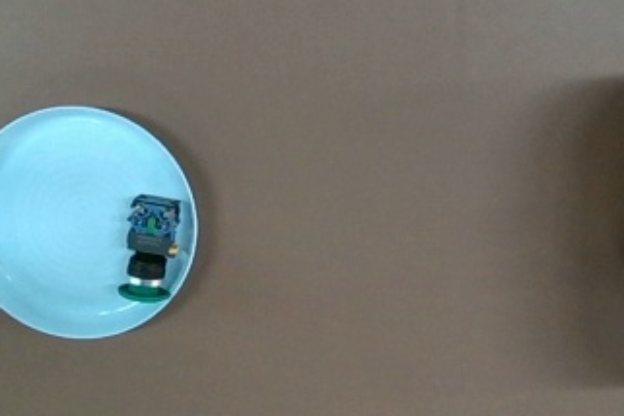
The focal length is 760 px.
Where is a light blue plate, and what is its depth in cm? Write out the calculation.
Location: (51, 187)
Opposite edges: (78, 107), (78, 337)
Apparent size = 337 - 107 = 230 px
True size ~ 18.3 cm
Distance from the camera = focal length * true size / apparent size = 760 * 18.3 / 230 = 60.5 cm
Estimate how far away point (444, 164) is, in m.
0.59
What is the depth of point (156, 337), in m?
0.62
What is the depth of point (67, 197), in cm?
59.7
